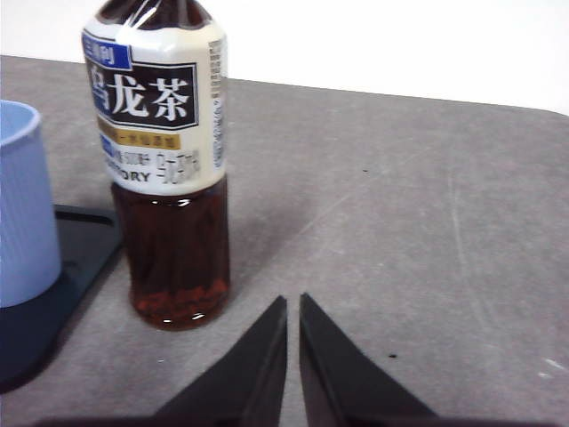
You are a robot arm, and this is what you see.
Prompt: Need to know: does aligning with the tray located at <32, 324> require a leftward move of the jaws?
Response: yes

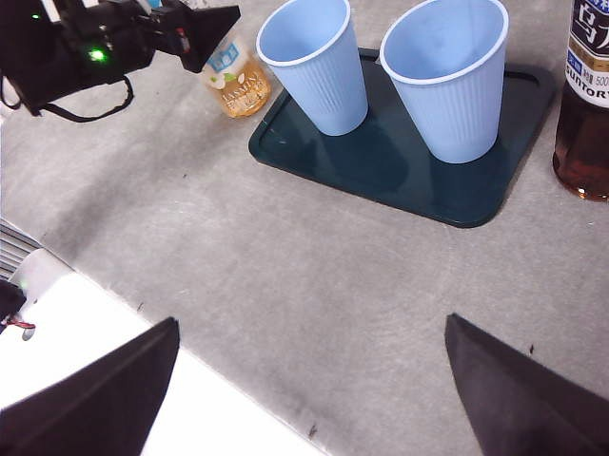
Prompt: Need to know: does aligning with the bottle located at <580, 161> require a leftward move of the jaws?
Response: no

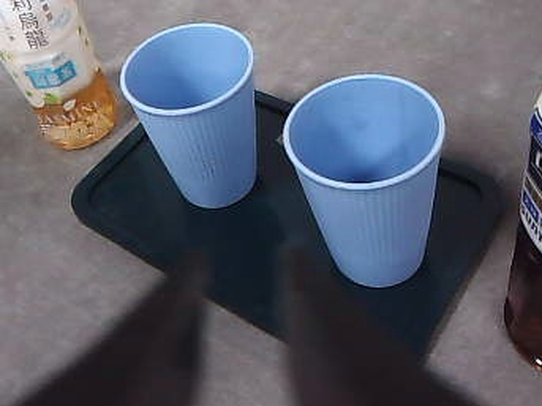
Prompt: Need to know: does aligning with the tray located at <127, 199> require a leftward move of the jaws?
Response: yes

